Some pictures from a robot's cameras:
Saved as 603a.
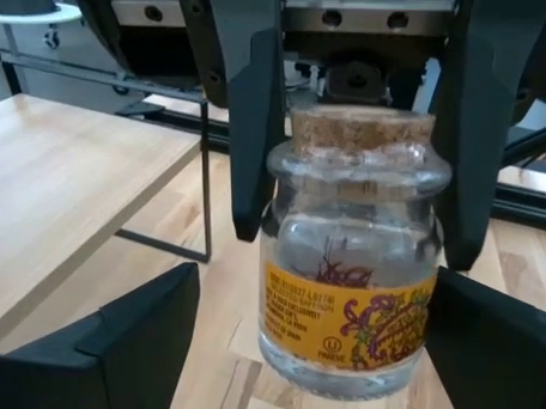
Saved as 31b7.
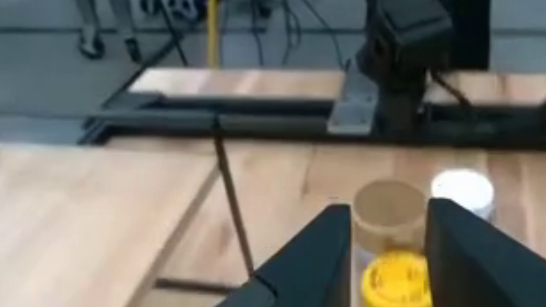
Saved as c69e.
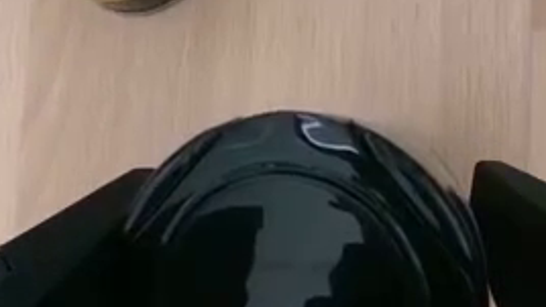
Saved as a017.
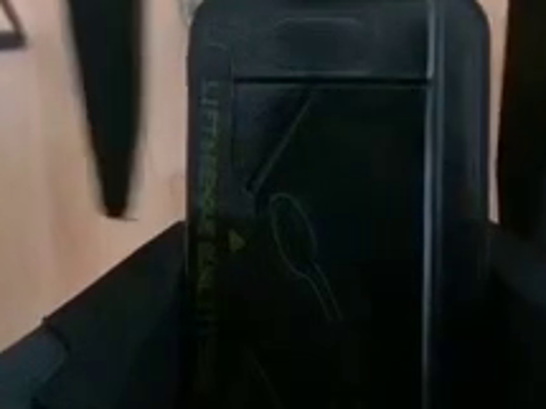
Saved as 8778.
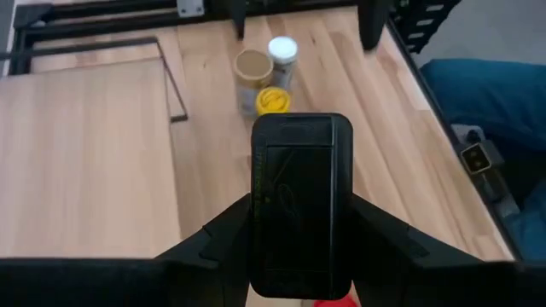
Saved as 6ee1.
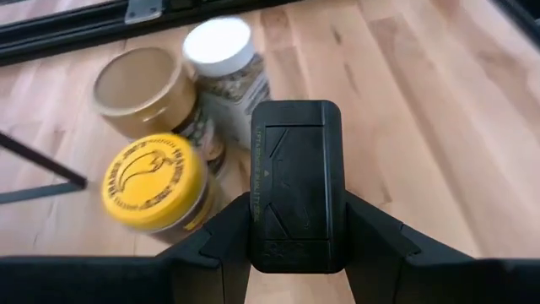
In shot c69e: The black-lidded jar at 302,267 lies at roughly 8 cm from the camera.
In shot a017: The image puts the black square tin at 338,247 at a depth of 8 cm.
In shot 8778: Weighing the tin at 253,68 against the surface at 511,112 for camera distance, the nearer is the tin at 253,68.
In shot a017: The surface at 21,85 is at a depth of 44 cm.
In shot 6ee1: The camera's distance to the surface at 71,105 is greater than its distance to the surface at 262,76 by 13 cm.
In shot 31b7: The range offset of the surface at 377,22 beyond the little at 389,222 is 17 cm.
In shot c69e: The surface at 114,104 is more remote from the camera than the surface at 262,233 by 12 cm.
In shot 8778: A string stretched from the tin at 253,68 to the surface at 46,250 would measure 32 cm.
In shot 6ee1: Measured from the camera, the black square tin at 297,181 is 9 cm away.
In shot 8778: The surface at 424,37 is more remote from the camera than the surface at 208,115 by 29 cm.
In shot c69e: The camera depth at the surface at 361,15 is 18 cm.
